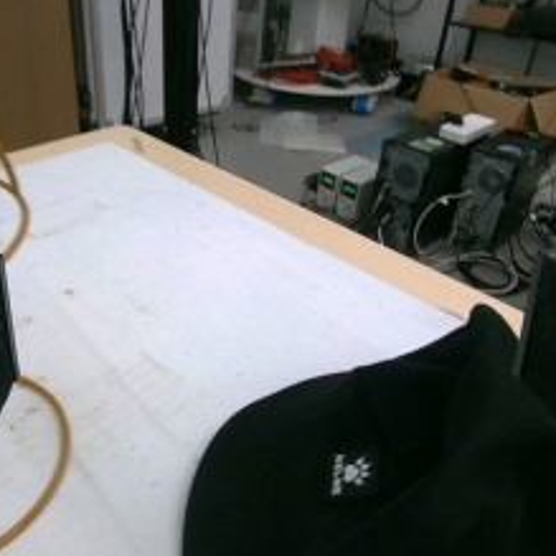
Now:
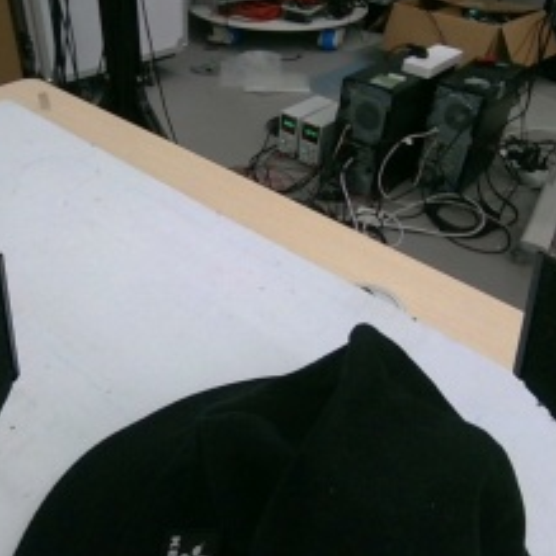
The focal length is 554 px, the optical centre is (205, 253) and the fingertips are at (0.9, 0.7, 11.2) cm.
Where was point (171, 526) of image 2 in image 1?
[334, 447]
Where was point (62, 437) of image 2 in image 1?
[208, 404]
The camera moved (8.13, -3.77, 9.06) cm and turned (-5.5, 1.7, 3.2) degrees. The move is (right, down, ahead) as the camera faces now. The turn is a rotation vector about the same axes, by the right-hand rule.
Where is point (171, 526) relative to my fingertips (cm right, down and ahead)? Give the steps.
In image 1: (334, 447)
Lens distortion: small
Without the rotation = (334, 447) rotated by (5.5, -1.7, -3.2) degrees = (322, 381)
Parallax in x = 322 - 171 = 151 px
Pixels from centre = 322 - 205 = 117 px
Depth = (focal length * move right - pixels from centre * move ahead) / parallax = (554 * 8.13 - 117 * 9.06) / 151 = (4504.02 - 1060.02) / 151 = 3444 / 151 = 22.8 cm
Right of the camera = (x - centre x) * depth / focal length = (171 - 205) * 22.8 / 554 = -1.4 cm
Down from the camera = (y - centre y) * depth / focal length = (526 - 253) * 22.8 / 554 = 11.2 cm
From the fingertips = (right, down, depth) - fingertips = (-1.4, 11.2, 22.8) - (0.9, 0.7, 11.2) = (-2.3, 10.5, 11.6) cm
Would the fingertips close on that exact spot? no
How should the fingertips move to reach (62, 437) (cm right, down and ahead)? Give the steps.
In image 1: (208, 404)
Lens distortion: small
Without the rotation = (208, 404) rotated by (5.5, -1.7, -3.2) degrees = (198, 348)
Parallax in x = 198 - 62 = 136 px
Pixels from centre = 198 - 205 = -7 px
Depth = (focal length * move right - pixels from centre * move ahead) / parallax = (554 * 8.13 - (-7) * 9.06) / 136 = (4504.02 - (-63.42)) / 136 = 4567.44 / 136 = 33.6 cm
Right of the camera = (x - centre x) * depth / focal length = (62 - 205) * 33.6 / 554 = -8.7 cm
Down from the camera = (y - centre y) * depth / focal length = (437 - 253) * 33.6 / 554 = 11.2 cm
From the fingertips = (right, down, depth) - fingertips = (-8.7, 11.2, 33.6) - (0.9, 0.7, 11.2) = (-9.6, 10.5, 22.4) cm
Would the fingertips close on that exact spot? no
